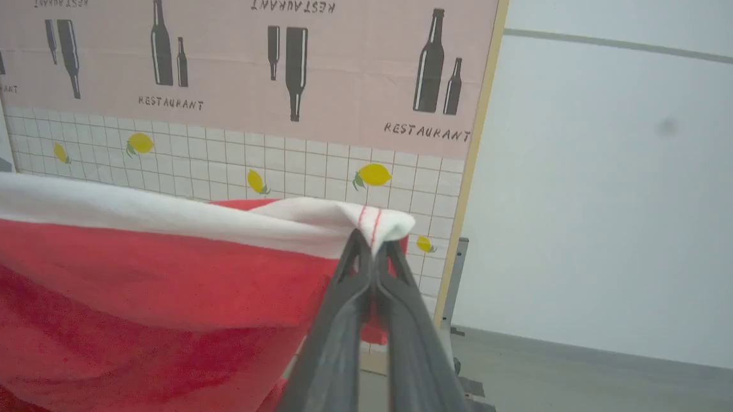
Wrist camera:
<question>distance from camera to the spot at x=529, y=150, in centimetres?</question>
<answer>73.2 cm</answer>
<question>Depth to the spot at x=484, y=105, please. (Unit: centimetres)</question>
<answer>61.0 cm</answer>
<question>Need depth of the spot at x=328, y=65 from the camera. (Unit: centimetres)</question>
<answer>63.4 cm</answer>
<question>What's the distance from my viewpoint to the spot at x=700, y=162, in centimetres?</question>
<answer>67.9 cm</answer>
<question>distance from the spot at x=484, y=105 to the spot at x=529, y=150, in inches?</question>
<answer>8.1 in</answer>
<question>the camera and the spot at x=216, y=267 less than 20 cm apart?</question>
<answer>Yes</answer>
